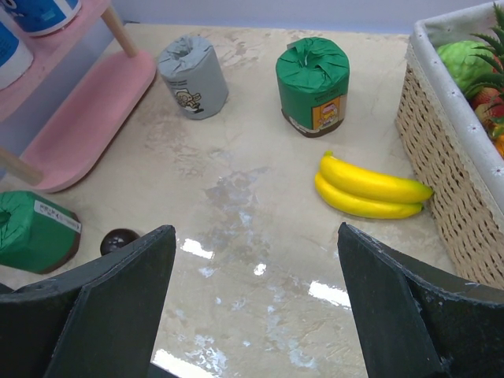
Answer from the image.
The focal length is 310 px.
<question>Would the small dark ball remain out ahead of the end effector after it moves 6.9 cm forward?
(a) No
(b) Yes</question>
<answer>(b) Yes</answer>
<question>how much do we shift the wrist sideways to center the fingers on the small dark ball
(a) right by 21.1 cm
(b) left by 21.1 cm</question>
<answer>(b) left by 21.1 cm</answer>
